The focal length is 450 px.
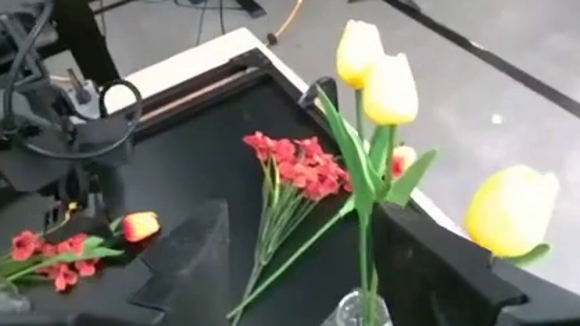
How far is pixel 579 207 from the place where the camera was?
1.617 m

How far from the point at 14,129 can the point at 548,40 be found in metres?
2.480

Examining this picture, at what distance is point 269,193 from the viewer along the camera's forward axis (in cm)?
62.9

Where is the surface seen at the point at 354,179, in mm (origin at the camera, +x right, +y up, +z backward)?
(48, -12, -347)

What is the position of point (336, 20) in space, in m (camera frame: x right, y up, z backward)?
(0.259, 0.808, -2.521)

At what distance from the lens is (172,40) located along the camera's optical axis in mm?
2508

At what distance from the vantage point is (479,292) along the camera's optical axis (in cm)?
6.6

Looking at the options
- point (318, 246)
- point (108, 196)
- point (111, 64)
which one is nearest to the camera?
point (318, 246)

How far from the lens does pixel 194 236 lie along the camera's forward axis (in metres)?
0.083

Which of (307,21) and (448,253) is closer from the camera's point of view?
(448,253)

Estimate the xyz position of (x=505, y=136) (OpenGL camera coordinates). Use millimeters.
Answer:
(870, 109, -1860)

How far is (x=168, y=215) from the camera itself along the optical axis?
2.061 feet

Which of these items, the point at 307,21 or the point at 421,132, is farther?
the point at 307,21

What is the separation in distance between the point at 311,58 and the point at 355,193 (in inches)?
80.40

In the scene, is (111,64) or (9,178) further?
(111,64)

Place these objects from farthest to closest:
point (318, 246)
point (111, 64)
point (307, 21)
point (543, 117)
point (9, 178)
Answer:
point (307, 21)
point (543, 117)
point (111, 64)
point (318, 246)
point (9, 178)

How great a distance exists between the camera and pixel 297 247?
1.896 ft

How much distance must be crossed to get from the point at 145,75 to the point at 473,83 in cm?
167.4

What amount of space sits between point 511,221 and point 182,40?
98.26 inches

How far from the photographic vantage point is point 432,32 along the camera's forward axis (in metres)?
2.369

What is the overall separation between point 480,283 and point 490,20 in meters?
2.665

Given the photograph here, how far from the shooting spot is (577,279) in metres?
1.449

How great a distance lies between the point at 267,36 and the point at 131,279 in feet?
8.260
